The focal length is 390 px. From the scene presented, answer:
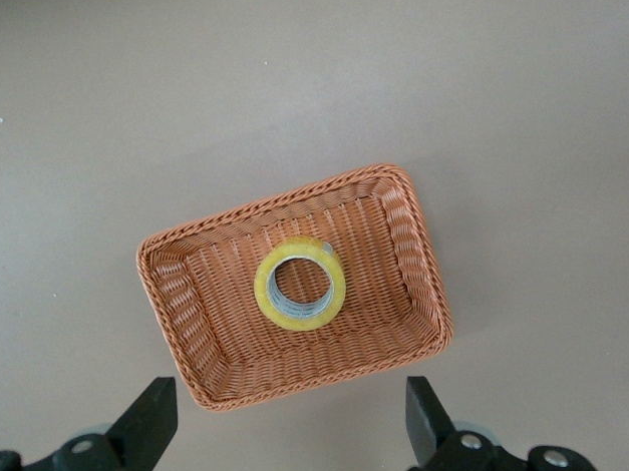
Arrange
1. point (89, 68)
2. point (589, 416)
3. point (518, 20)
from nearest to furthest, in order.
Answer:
point (518, 20)
point (89, 68)
point (589, 416)

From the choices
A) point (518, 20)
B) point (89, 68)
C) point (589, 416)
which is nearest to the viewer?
point (518, 20)

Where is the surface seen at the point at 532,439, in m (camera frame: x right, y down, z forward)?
(0.310, 0.291, 0.544)

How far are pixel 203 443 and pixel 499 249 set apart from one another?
1.655 feet

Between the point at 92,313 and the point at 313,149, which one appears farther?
the point at 92,313

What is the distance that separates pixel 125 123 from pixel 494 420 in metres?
0.644

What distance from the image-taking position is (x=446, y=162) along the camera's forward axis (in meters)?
0.489

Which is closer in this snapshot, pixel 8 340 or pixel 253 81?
pixel 253 81

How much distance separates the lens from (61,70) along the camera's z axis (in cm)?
49.5

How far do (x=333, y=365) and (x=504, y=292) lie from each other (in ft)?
0.805

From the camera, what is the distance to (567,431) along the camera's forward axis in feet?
1.769

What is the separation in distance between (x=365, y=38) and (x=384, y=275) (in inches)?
11.65

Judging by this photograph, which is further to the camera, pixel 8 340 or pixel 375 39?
pixel 8 340

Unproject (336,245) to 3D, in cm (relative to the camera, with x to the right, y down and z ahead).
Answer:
(2.9, 1.3, 51.1)

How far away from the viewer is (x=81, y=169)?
515 mm

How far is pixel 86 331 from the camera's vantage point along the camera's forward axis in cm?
55.3

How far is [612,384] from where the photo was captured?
1.720 feet

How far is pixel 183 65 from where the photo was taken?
0.487 metres

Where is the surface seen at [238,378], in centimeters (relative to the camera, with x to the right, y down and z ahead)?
(-10.4, 19.5, 52.7)

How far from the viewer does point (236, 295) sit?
53.0cm

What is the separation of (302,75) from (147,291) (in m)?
0.325

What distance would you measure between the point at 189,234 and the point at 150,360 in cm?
21.9

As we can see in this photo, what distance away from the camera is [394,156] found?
0.491 meters
